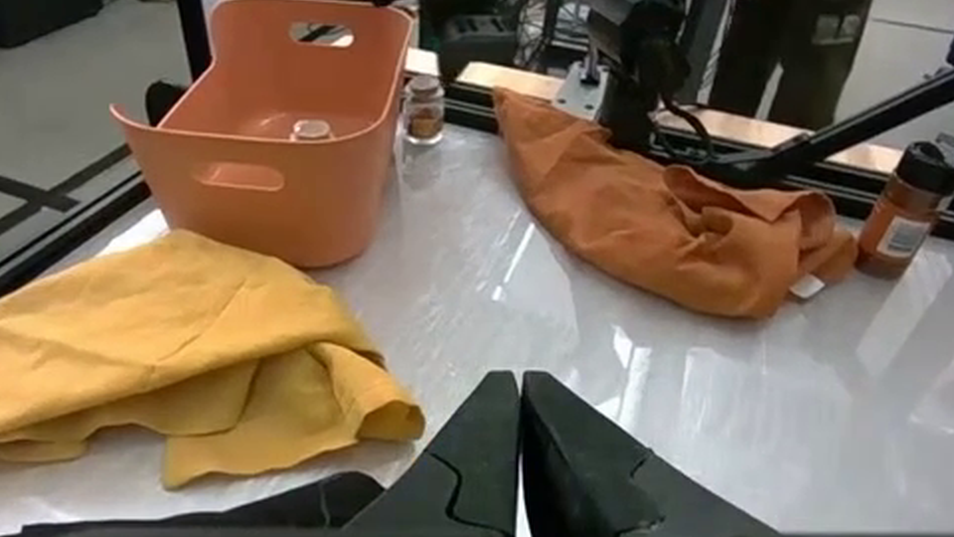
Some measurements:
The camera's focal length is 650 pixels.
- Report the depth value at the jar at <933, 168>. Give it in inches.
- It's about 19.3 inches away.
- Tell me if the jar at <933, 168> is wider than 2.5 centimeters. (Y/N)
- Y
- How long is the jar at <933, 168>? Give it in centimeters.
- Maybe 11.2 centimeters.
